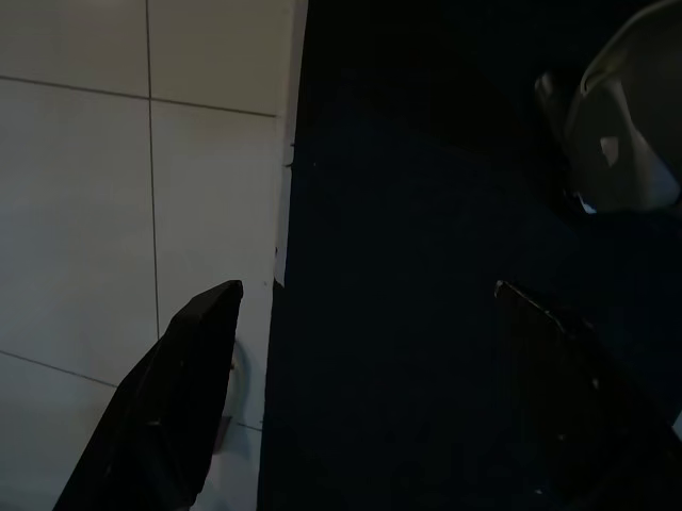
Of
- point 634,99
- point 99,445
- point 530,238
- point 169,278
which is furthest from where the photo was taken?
point 169,278

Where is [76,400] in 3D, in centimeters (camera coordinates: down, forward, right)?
(29.2, 86.1, -53.2)

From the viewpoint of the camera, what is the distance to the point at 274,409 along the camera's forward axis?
736 mm

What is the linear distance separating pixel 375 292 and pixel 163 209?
14.45 inches

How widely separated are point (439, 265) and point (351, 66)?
28.3cm

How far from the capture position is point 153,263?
2.406 ft

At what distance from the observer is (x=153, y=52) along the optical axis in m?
0.627

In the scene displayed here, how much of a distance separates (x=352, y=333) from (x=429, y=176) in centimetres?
25.5

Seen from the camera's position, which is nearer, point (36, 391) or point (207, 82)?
point (207, 82)

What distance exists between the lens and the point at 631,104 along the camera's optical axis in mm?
238

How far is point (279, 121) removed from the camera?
0.595 meters

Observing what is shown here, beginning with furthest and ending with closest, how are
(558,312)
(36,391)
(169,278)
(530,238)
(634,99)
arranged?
(36,391), (169,278), (530,238), (634,99), (558,312)

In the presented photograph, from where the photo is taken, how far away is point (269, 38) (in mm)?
571

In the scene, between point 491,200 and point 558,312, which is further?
point 491,200

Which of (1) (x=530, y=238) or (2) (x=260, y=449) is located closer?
(1) (x=530, y=238)

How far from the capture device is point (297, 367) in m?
0.693

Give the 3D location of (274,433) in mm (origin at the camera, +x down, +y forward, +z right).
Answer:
(312, 752, -119)

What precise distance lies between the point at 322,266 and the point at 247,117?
23.5cm

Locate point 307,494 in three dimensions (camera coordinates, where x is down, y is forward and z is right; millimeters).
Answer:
(424, 762, -62)

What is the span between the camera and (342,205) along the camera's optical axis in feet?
1.963

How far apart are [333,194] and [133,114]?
13.51 inches

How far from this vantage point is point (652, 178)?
24.3 centimetres

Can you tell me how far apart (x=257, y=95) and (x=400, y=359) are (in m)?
0.426
